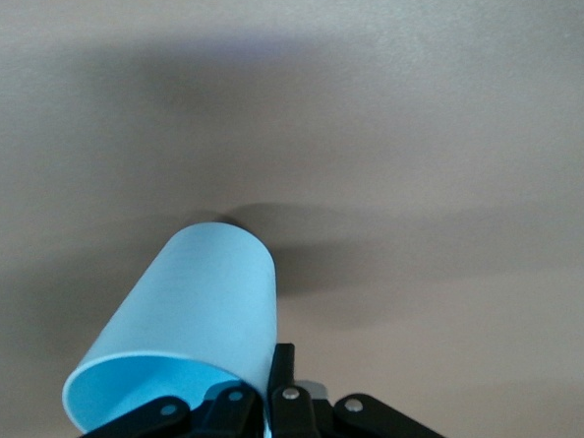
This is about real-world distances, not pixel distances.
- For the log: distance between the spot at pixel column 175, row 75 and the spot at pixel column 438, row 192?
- approx. 0.141 meters
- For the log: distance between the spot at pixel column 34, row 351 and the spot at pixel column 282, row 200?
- approx. 0.189 meters
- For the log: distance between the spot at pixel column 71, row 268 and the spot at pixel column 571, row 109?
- approx. 0.275 meters
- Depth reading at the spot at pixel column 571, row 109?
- approx. 0.180 meters
